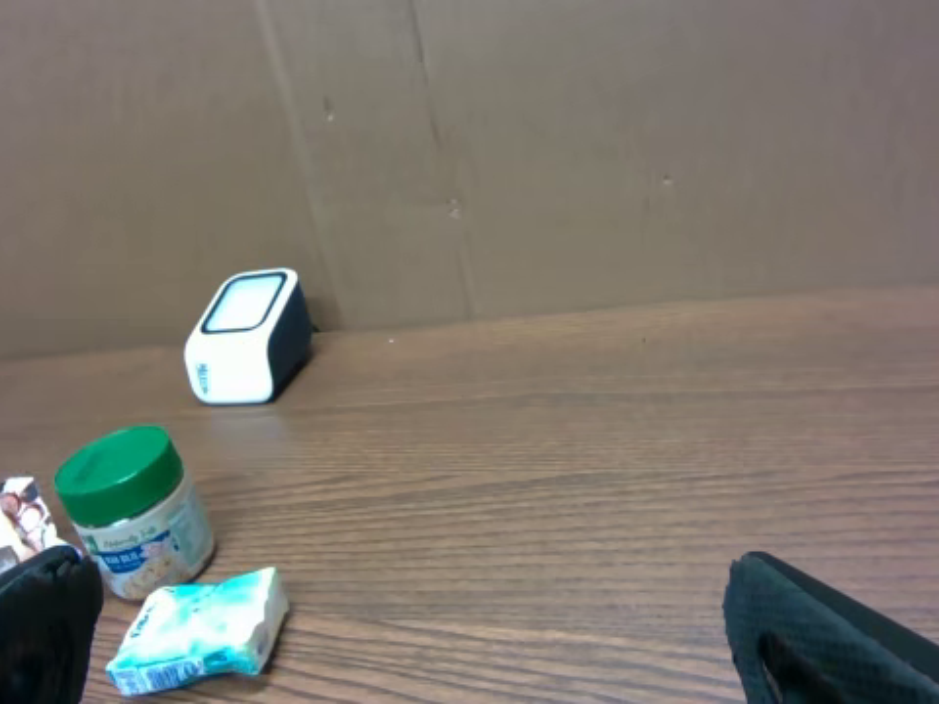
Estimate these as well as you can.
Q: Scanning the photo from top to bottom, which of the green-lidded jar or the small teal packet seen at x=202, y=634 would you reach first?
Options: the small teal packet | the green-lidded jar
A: the green-lidded jar
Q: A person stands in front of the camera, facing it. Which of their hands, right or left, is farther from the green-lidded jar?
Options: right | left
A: left
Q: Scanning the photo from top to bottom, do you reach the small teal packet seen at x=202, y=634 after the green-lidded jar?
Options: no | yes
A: yes
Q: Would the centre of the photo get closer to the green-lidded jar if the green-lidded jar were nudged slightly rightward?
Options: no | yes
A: yes
